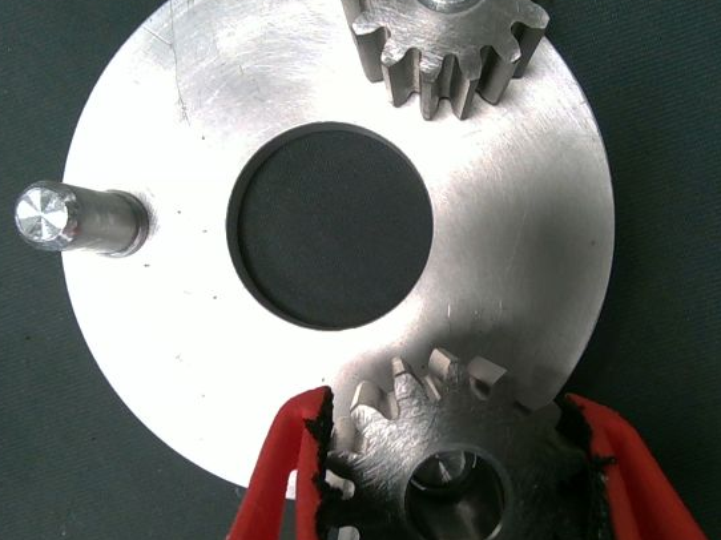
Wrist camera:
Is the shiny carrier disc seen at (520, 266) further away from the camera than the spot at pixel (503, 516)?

yes

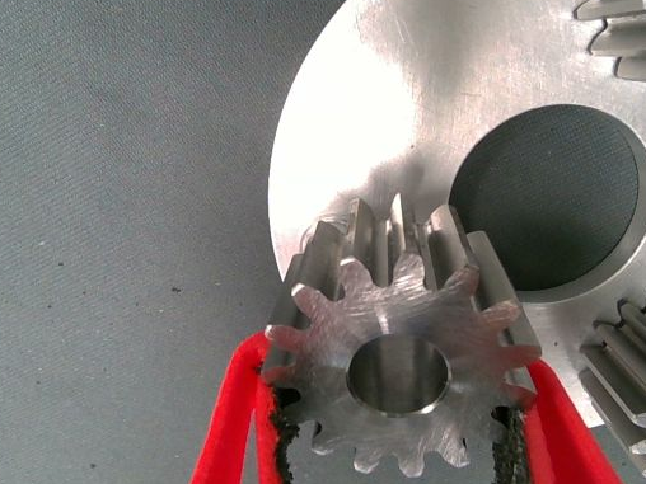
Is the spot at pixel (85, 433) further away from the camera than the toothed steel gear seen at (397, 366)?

yes

